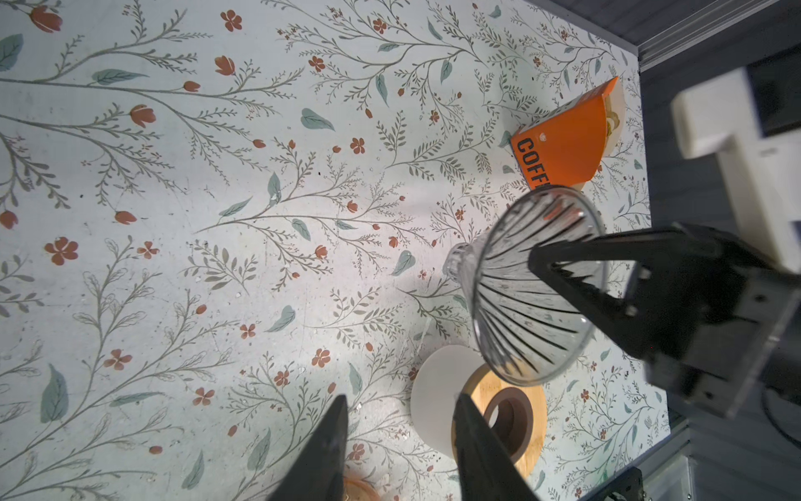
(1) Set the gripper width for the orange coffee filter box near [563, 142]: how wide is it, in millimeters? Number only.
Solution: 82
(2) For the orange coffee filter box near [563, 142] and the desk near [174, 304], which is farther from the camera?
Solution: orange coffee filter box
(3) Measure how far the orange coffee filter box near [563, 142] and the desk near [174, 304] are from each other. [millimeters] Number only.
Solution: 424
